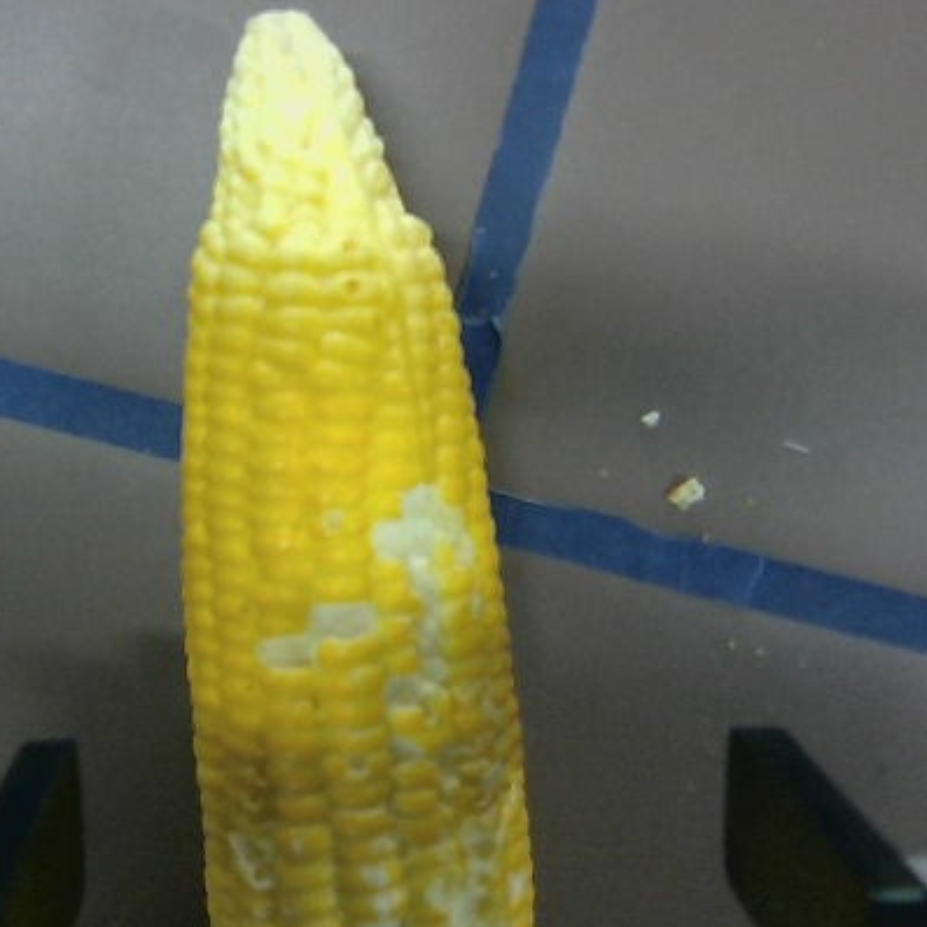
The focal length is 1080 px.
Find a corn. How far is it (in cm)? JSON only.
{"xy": [358, 725], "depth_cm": 14.3}
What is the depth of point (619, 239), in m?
0.18
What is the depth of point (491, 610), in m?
0.15
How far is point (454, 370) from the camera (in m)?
0.15
